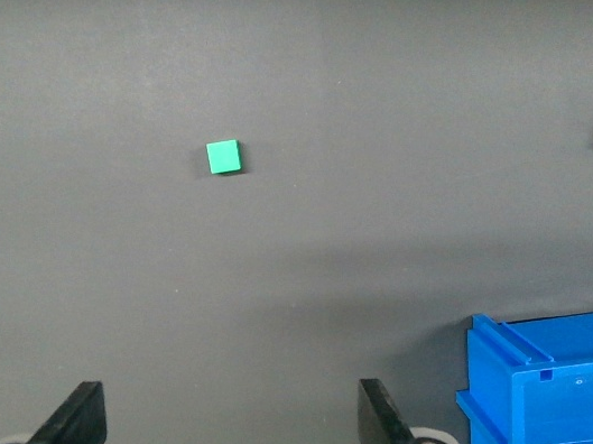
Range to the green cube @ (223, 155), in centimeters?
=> 52.0 centimeters
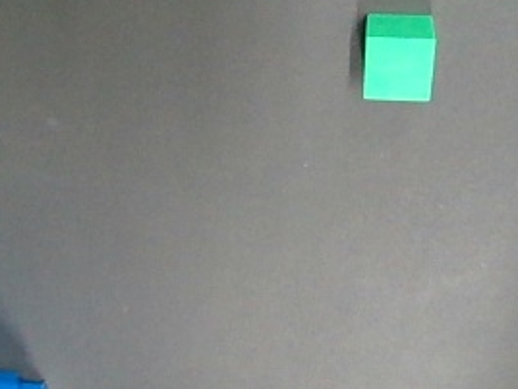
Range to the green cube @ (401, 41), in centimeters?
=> 38.2 centimeters
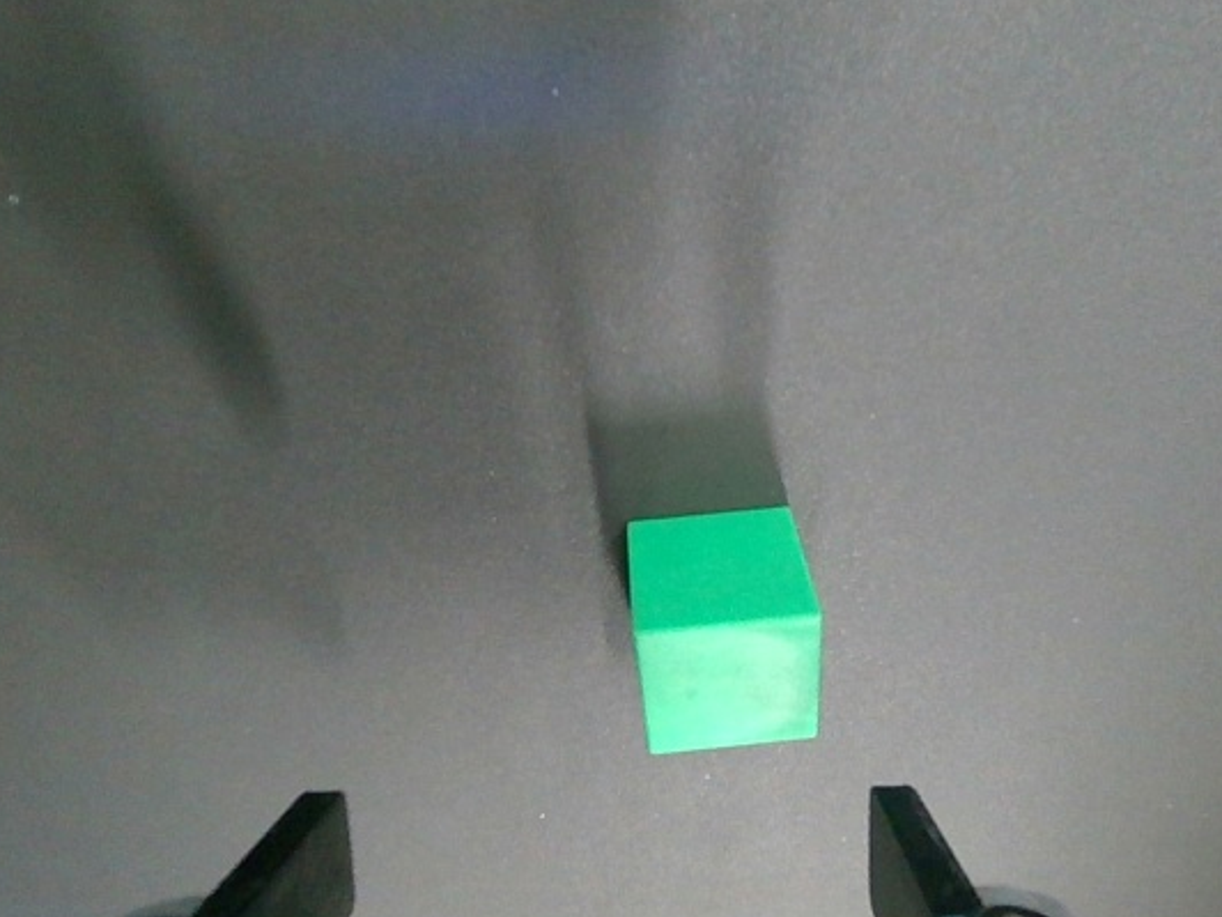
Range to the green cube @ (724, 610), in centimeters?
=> 16.8 centimeters
